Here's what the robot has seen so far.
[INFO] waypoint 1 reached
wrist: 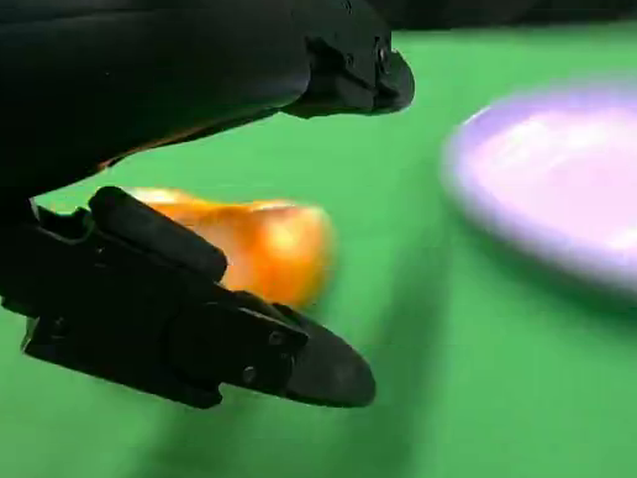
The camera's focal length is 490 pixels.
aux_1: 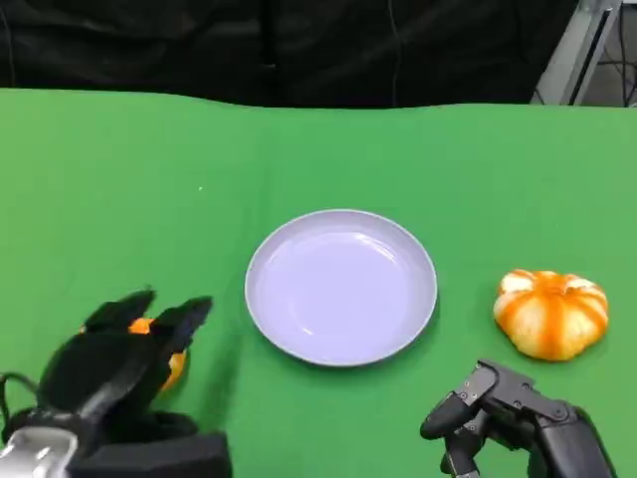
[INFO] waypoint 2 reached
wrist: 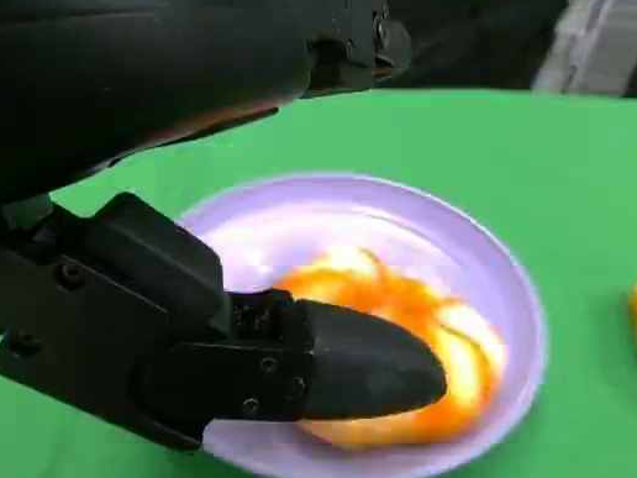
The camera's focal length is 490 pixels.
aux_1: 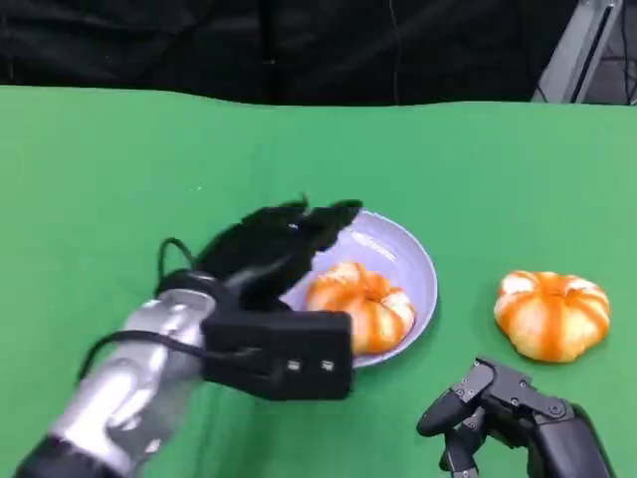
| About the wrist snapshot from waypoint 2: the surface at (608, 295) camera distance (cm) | 24.2 |
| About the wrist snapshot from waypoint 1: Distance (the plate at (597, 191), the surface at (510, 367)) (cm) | 13.3 |
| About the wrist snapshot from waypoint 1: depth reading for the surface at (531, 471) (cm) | 14.4 |
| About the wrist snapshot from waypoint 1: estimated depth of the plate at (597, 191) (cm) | 25.4 |
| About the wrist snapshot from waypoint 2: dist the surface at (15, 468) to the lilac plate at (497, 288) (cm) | 20.4 |
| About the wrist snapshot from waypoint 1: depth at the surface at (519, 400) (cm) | 16.3 |
